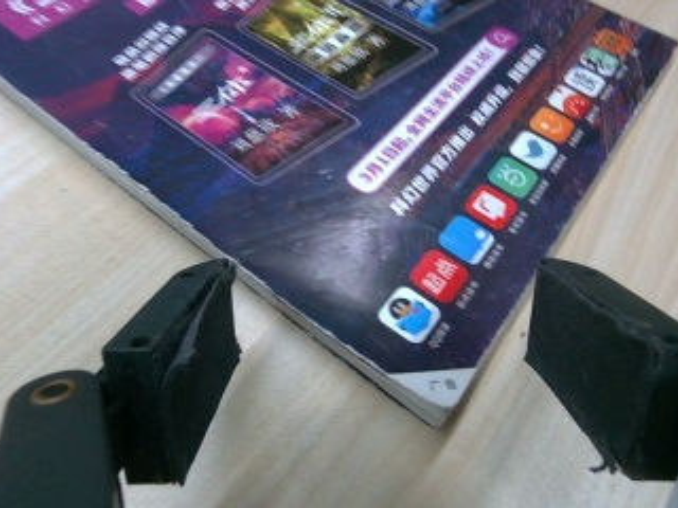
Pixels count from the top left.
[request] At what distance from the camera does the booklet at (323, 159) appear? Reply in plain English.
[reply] Looks like 14.1 cm.
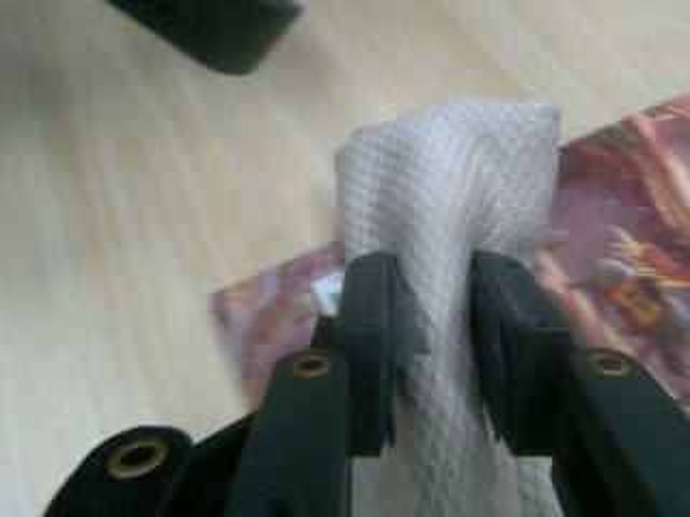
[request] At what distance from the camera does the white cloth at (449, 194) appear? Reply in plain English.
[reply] Looks like 8.4 cm.
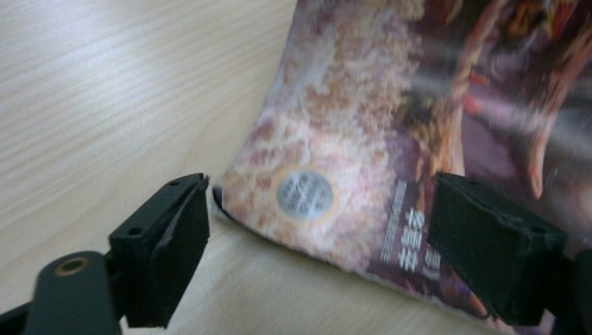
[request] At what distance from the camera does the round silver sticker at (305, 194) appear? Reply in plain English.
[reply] Looks like 13.6 cm.
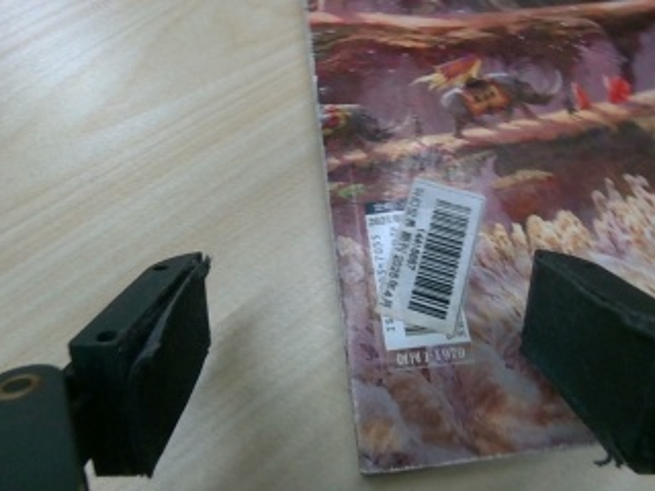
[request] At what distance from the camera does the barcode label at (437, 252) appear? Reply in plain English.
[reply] Looks like 11.8 cm.
